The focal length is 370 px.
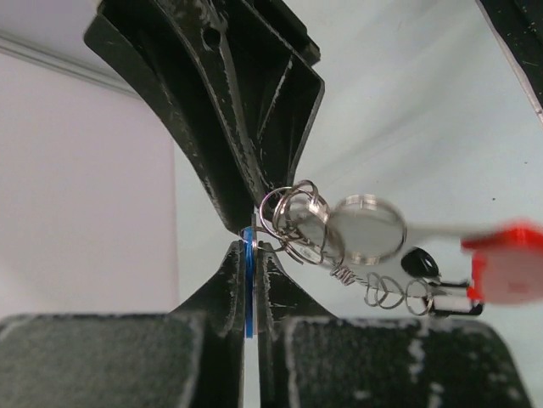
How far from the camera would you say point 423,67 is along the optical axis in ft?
1.42

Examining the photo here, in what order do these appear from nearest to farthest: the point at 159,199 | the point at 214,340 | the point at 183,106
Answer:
the point at 214,340, the point at 183,106, the point at 159,199

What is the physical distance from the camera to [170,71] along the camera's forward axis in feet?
0.56

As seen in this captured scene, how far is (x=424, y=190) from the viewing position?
40.3cm

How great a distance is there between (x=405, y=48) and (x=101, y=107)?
2.340ft

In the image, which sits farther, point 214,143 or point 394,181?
point 394,181

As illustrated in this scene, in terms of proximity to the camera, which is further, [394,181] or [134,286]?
[134,286]

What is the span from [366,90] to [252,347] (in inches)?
18.42

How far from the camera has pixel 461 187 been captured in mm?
374

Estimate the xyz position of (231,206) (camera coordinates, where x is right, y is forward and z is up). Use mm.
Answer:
(-19, 168, -1)

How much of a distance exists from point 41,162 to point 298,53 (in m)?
0.73

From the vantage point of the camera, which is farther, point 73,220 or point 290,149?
point 73,220

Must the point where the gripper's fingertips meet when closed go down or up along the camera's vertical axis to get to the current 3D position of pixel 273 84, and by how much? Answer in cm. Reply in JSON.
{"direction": "up", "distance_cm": 7.5}

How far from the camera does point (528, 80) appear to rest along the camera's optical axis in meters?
0.35

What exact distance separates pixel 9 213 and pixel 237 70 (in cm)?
68.4

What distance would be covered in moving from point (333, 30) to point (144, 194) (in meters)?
0.55

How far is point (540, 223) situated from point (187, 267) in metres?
0.63

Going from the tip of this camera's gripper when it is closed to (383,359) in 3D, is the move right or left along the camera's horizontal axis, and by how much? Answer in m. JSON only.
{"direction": "right", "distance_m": 0.017}

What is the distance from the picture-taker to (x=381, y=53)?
0.48 meters

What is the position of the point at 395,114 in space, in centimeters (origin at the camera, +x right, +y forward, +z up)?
(15.1, 45.0, 10.9)

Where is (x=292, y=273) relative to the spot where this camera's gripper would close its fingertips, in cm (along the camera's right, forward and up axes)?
(3.7, 39.0, -8.2)

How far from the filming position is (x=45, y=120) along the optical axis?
0.77 meters

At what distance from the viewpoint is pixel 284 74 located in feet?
0.56

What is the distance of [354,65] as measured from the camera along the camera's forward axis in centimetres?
51.5

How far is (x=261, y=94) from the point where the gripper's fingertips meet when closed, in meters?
0.07

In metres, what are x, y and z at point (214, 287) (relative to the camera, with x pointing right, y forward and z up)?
(-0.015, 0.095, -0.022)

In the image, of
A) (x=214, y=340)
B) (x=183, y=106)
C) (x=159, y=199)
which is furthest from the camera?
(x=159, y=199)
